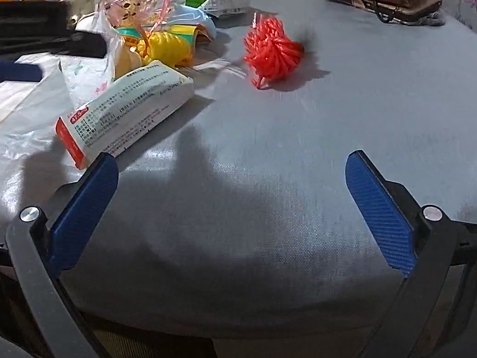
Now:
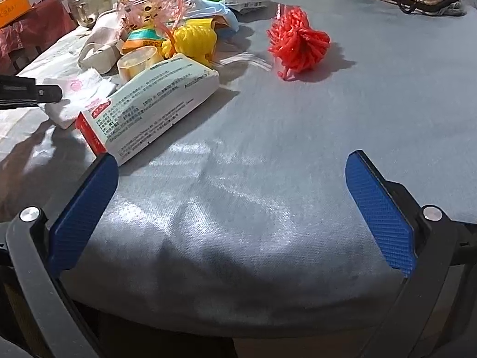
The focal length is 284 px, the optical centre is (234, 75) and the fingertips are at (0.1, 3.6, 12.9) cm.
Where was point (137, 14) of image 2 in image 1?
[116, 13]
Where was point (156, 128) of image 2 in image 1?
[132, 134]
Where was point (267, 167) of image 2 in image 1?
[238, 175]
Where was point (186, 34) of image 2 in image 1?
[161, 40]
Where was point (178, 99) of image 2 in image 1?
[153, 106]
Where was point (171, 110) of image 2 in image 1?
[146, 116]
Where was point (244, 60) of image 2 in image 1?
[220, 68]
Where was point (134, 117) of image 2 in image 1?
[111, 123]
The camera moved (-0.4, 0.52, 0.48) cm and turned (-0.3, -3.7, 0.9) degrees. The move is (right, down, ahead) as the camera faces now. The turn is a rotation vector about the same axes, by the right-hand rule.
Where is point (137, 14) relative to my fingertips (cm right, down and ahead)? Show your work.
Match in image 1: (116, 13)
Lens distortion: too large to triangulate
Depth ≈ 32.3 cm
Right of the camera ≈ -11.7 cm
Down from the camera ≈ -7.3 cm
From the fingertips = (right, down, depth) − fingertips = (-11.7, -7.3, 32.3) − (0.1, 3.6, 12.9) = (-11.8, -10.9, 19.4) cm
Between the fingers? no
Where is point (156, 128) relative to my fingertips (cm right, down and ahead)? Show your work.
Match in image 1: (132, 134)
Lens distortion: small
Without the rotation = (132, 134) rotated by (0.3, 3.7, -0.9) degrees = (153, 133)
Shift in y = 133 − 128 = 5 px, too small to triangulate
Depth ≈ 19.2 cm
Right of the camera ≈ -5.5 cm
Down from the camera ≈ 3.8 cm
From the fingertips = (right, down, depth) − fingertips = (-5.5, 3.8, 19.2) − (0.1, 3.6, 12.9) = (-5.6, 0.2, 6.3) cm
Between the fingers? no
